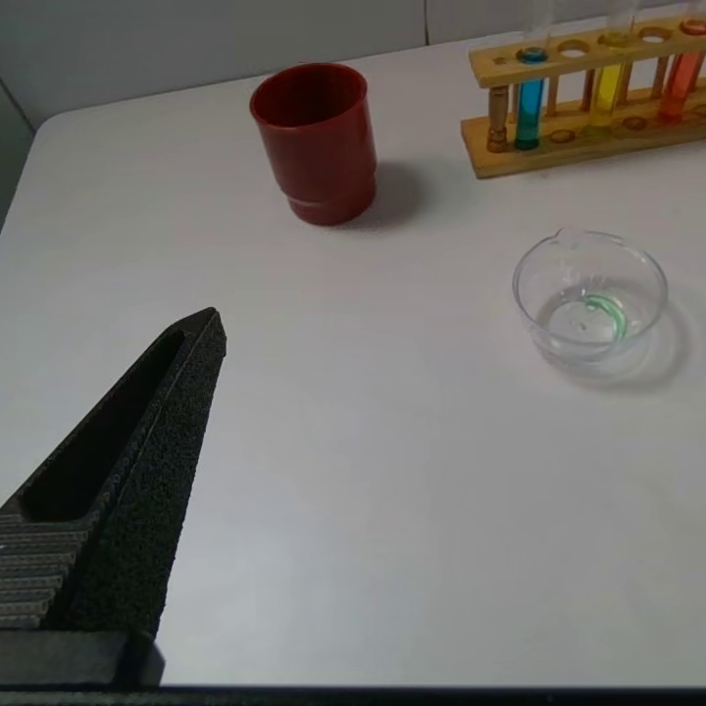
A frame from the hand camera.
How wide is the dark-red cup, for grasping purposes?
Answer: about 7.3 centimeters
